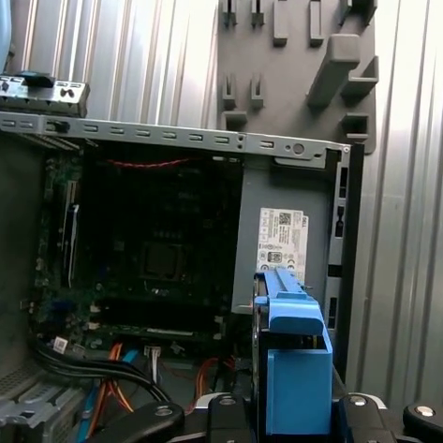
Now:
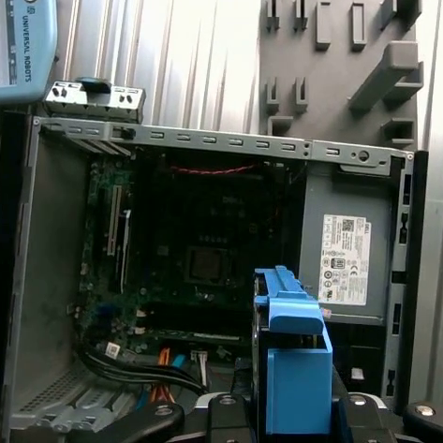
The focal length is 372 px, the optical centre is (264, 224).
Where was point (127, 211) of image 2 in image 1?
[76, 206]
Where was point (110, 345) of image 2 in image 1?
[57, 339]
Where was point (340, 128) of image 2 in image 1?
[298, 124]
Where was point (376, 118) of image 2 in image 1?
[335, 113]
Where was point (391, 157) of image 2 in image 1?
[327, 150]
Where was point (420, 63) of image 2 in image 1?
[375, 57]
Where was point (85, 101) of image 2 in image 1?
[26, 95]
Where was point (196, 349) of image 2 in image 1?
[149, 345]
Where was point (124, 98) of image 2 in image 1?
[65, 92]
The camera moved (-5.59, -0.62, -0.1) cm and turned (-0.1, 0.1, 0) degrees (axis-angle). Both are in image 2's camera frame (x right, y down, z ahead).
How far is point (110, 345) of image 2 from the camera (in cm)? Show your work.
In image 1: (57, 339)
Lens distortion: small
With the camera's turn undone = (57, 339) rotated by (0.1, -0.1, 0) degrees = (56, 338)
Disparity in x = 56 - 110 = -54 px
Pixels from centre = 56 - 264 = -208 px
Depth = (focal length * move right - pixels from centre * move ahead) / disparity = (372 * (-5.59) - (-208) * (-0.1)) / (-54) = (-2079.48 - 20.8) / (-54) = -2100.28 / (-54) = 38.9 cm
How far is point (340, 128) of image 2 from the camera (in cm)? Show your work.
In image 1: (298, 124)
Lens distortion: small
With the camera's turn undone = (298, 124) rotated by (0.1, -0.1, 0) degrees = (297, 123)
Disparity in x = 297 - 340 = -43 px
Pixels from centre = 297 - 264 = 33 px
Depth = (focal length * move right - pixels from centre * move ahead) / disparity = (372 * (-5.59) - 33 * (-0.1)) / (-43) = (-2079.48 - (-3.3)) / (-43) = -2076.18 / (-43) = 48.3 cm
